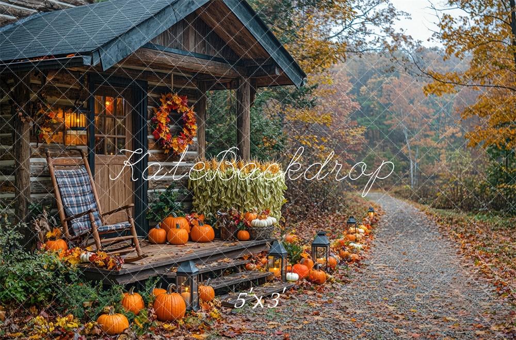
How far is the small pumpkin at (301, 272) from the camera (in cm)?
676.6
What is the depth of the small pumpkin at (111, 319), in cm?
455.9
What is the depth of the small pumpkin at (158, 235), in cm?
704.3
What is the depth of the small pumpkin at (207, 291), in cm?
550.8
